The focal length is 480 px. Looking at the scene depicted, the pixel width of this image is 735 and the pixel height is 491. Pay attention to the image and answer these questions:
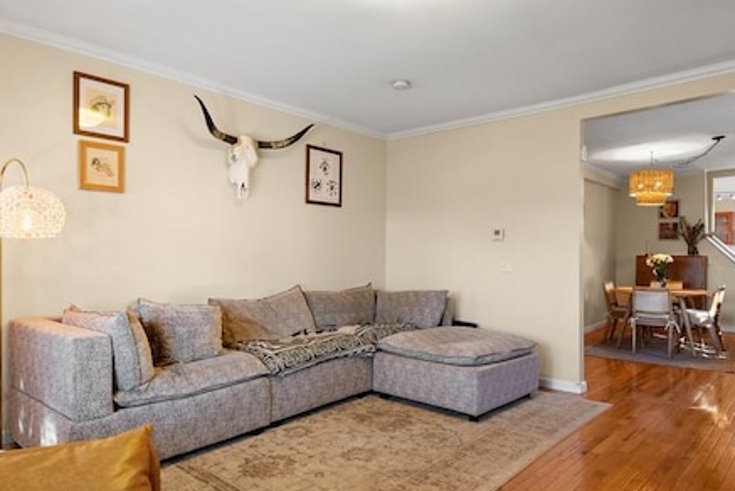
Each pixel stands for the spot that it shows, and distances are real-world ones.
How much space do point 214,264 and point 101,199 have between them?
3.24 feet

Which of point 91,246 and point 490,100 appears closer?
point 91,246

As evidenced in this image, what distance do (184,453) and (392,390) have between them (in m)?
1.65

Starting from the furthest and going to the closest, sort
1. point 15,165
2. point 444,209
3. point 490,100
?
point 444,209
point 490,100
point 15,165

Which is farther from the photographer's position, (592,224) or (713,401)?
(592,224)

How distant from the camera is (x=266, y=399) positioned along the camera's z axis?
11.1 ft

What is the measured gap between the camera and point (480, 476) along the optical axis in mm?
2632

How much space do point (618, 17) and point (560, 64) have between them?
0.73 metres

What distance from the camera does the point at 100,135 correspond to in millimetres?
3571

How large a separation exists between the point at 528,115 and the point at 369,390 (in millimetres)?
2980

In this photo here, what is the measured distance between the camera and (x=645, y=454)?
2833 mm

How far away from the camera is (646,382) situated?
4.40 m

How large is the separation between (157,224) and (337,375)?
1.83 metres

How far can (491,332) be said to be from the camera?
4242 mm

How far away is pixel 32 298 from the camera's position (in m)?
3.29

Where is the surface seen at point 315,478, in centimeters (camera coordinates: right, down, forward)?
(-27, 127, 267)

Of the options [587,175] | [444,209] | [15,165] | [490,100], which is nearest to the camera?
[15,165]

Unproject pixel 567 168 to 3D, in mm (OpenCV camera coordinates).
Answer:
(1837, -701, 4242)

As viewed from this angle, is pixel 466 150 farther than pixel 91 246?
Yes

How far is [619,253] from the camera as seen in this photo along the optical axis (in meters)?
8.26

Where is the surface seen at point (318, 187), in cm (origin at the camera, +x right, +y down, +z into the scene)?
(-48, -60, 503)

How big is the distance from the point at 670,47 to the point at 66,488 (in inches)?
153

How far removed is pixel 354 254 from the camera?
5.40 meters
